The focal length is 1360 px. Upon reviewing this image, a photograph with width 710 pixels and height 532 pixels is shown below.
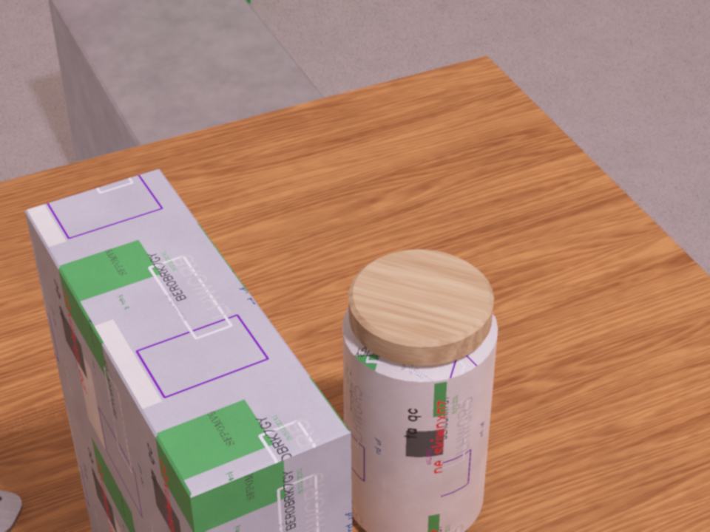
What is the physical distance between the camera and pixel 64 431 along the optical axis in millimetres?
720

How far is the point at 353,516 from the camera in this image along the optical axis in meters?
0.666

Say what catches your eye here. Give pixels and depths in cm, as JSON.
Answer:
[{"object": "jar", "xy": [418, 391], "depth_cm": 58.3}]

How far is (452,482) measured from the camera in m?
0.628

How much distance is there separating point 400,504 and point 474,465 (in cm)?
3.9

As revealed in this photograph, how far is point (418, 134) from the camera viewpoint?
92.5 cm

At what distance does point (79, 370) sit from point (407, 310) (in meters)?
0.147

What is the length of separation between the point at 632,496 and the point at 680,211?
5.631 feet

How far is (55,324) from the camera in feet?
1.739

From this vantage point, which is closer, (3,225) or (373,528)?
(373,528)

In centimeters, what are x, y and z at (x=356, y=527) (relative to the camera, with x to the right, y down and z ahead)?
(0.1, 13.0, 67.0)

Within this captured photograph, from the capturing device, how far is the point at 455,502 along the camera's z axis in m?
0.639

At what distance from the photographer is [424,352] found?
0.572m

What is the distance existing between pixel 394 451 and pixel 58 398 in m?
0.220

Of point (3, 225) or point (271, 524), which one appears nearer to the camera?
point (271, 524)

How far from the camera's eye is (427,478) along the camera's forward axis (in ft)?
2.036

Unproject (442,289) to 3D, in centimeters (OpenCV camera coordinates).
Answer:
(3.8, 1.0, 59.5)

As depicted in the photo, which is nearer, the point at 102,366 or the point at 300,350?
the point at 102,366
